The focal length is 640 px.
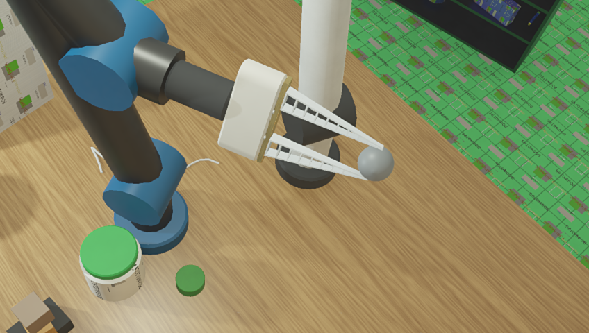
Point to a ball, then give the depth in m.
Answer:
(375, 164), 0.678 m

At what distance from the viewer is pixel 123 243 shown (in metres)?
0.894

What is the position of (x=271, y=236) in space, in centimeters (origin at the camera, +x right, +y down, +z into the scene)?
(-3.8, 11.4, 103.1)

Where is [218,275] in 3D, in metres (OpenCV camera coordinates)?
(-0.118, 0.168, 0.986)

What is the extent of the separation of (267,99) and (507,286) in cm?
58.2

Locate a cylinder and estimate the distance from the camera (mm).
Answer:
[189, 280], 954 mm

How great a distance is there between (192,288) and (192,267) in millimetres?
33

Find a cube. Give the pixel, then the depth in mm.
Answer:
(32, 313), 825 mm

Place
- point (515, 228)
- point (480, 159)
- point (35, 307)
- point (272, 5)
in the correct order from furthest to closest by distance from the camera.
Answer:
point (480, 159) → point (272, 5) → point (515, 228) → point (35, 307)

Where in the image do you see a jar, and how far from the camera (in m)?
(112, 263), 0.877 m

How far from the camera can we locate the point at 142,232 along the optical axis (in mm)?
971

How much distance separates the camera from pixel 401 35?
97.02 inches

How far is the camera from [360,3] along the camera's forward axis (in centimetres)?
253.3

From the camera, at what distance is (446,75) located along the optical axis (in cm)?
237.8

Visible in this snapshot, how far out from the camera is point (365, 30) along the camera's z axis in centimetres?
245.6

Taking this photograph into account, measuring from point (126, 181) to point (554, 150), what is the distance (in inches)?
71.07

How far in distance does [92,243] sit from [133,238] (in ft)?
0.183

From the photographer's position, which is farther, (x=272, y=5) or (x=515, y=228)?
(x=272, y=5)

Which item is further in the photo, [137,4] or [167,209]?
[167,209]

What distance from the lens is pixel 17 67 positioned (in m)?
1.010

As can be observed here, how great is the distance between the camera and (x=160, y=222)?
958 mm
